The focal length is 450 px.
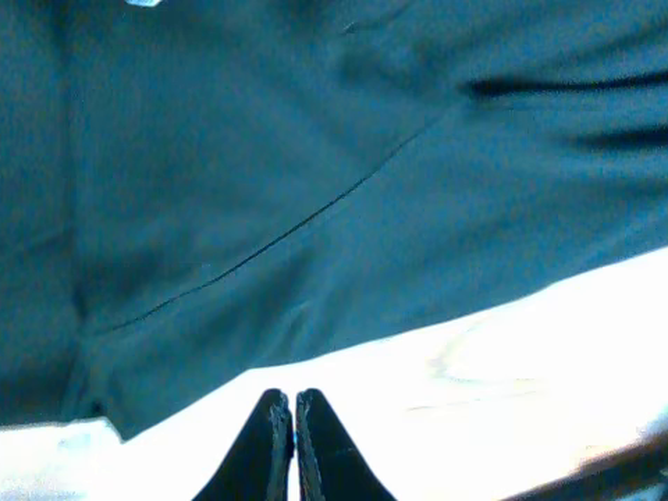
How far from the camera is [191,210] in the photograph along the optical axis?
19.0cm

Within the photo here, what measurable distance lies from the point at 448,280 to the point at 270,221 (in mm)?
117

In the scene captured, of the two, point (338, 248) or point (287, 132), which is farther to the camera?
point (338, 248)

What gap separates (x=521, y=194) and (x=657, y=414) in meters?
0.302

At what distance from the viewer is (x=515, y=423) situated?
1.161 ft

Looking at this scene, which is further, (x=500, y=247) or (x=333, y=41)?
(x=500, y=247)

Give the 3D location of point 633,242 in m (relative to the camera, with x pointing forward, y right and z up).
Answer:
(0.322, 0.201, 0.005)

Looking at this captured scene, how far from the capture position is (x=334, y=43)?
0.189 metres

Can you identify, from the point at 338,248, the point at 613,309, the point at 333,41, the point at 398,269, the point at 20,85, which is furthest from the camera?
the point at 613,309

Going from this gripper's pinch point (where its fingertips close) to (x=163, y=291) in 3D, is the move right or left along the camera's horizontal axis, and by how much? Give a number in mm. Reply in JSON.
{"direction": "left", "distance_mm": 66}

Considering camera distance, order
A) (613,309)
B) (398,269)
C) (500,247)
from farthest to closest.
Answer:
(613,309)
(500,247)
(398,269)

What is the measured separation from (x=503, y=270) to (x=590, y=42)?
13.2 centimetres

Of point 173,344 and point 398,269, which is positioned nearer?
point 173,344

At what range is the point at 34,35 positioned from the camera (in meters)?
0.147

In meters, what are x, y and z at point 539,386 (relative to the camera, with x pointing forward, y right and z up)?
(0.348, 0.151, -0.101)

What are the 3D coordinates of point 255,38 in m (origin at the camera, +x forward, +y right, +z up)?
(0.177, -0.032, 0.084)

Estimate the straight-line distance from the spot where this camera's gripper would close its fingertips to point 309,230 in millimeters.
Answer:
129

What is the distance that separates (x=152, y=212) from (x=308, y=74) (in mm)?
88

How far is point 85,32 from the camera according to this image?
15.3 cm

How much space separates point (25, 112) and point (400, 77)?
0.505ft

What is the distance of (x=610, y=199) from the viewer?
0.977 feet

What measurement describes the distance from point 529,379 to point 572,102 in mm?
193

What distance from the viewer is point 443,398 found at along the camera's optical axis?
31.3 centimetres

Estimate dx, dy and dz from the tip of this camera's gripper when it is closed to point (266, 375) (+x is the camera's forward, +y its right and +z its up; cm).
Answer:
(15.4, -2.9, -3.5)

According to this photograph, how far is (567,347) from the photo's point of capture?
1.128ft

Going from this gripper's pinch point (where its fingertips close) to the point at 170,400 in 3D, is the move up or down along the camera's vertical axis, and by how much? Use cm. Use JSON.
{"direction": "down", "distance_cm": 4.3}

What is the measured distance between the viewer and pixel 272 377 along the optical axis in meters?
0.251
